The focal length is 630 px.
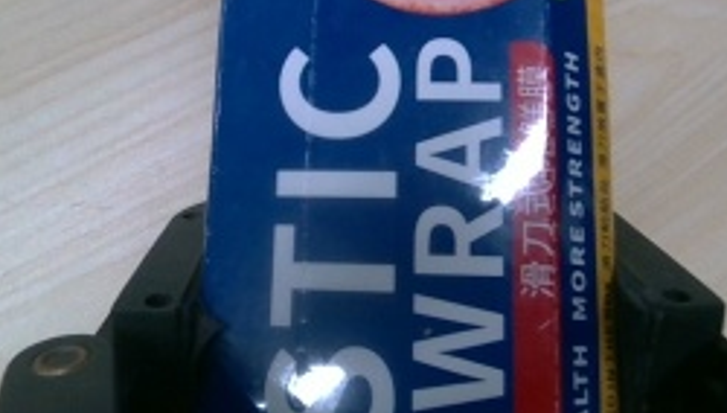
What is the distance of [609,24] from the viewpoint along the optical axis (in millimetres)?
207

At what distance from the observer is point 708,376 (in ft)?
0.245

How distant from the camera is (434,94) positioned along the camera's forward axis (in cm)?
7.8

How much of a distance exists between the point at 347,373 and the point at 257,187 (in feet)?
0.079

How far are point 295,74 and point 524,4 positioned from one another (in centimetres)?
3.0

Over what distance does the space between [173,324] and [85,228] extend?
11.6 cm

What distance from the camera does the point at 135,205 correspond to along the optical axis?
0.570 ft

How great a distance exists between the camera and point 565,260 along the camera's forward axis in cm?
7.5

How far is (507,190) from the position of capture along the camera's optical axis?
76mm

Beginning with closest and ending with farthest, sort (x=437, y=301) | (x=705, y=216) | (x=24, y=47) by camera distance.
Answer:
(x=437, y=301) < (x=24, y=47) < (x=705, y=216)

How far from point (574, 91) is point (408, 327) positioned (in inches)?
1.41

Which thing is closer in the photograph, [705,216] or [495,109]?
[495,109]

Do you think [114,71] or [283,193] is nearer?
[283,193]

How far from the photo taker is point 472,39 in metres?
0.079

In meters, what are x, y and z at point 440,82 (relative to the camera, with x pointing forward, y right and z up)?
(0.078, 0.009, 0.015)

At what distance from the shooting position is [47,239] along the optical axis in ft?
0.552

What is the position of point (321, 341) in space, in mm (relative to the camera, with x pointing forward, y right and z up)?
(72, -5, -16)

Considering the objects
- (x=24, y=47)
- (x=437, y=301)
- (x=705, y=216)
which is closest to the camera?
(x=437, y=301)

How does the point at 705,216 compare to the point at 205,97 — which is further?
the point at 705,216

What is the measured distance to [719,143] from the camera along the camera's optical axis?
212mm

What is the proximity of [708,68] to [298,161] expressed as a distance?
0.187 meters

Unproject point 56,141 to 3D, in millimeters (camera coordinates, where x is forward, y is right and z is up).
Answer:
(170, -85, 18)

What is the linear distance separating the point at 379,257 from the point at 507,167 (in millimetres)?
19
